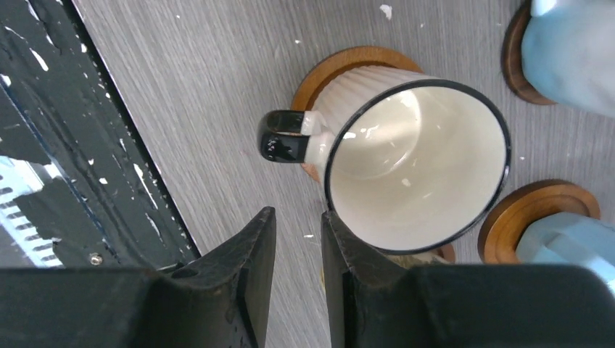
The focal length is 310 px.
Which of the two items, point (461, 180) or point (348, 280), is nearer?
point (348, 280)

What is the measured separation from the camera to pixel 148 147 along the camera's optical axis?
0.23 meters

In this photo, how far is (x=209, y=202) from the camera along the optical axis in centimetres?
25.7

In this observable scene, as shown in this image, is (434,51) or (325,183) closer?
(325,183)

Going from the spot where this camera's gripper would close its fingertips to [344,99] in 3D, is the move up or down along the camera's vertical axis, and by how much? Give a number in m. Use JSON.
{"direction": "up", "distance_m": 0.057}

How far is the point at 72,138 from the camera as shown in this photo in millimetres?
223

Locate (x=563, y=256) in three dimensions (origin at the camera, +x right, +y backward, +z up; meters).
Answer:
(0.195, -0.233, -0.059)

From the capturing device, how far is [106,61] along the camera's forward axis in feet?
0.68

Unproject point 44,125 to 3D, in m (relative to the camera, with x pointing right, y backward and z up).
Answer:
(-0.182, -0.218, 0.037)

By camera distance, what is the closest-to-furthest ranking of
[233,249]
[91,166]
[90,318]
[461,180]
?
[90,318] → [233,249] → [461,180] → [91,166]

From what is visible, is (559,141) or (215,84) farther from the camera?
(559,141)

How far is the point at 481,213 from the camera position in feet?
0.51

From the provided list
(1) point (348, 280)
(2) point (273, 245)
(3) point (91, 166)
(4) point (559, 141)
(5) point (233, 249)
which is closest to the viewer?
(1) point (348, 280)

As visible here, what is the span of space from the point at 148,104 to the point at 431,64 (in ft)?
0.67

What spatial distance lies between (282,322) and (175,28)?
280mm

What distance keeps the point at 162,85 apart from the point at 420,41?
18.3 centimetres

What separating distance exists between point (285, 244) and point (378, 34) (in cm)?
18.5

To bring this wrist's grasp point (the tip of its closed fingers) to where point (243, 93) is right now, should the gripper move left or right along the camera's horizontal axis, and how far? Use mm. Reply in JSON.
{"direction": "left", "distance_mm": 40}

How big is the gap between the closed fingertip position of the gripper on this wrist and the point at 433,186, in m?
0.09

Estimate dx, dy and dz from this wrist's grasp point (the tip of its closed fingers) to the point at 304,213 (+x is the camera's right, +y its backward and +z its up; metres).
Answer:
(0.004, -0.120, -0.012)

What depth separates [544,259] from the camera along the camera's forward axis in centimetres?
24.8

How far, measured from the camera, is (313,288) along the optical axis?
0.30 meters

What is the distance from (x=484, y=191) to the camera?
156 mm

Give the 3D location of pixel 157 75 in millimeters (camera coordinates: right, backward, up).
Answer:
(-100, -213, 70)

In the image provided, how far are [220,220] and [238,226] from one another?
0.055ft

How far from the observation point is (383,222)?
0.16 metres

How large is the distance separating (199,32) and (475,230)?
0.29 meters
